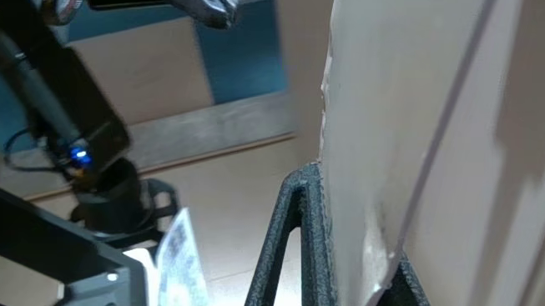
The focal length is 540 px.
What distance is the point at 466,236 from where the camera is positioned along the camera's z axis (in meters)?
0.608

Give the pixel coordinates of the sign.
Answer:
(396, 102)

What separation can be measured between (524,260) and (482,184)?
8.6 centimetres

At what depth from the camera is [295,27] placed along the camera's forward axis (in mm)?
1147

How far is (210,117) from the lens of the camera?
171.4 cm

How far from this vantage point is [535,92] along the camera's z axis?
42.9 centimetres

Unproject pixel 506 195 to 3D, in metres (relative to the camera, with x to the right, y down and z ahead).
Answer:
(0.220, 0.041, 0.505)

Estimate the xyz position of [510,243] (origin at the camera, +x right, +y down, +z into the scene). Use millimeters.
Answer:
(232, 90, 517)

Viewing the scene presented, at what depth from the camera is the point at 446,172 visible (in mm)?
622

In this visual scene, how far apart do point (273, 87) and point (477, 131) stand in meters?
1.227

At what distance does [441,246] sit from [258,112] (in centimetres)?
106.7

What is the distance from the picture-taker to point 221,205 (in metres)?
1.448

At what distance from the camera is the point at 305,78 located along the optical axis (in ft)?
3.859

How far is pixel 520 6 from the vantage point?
1.379 feet
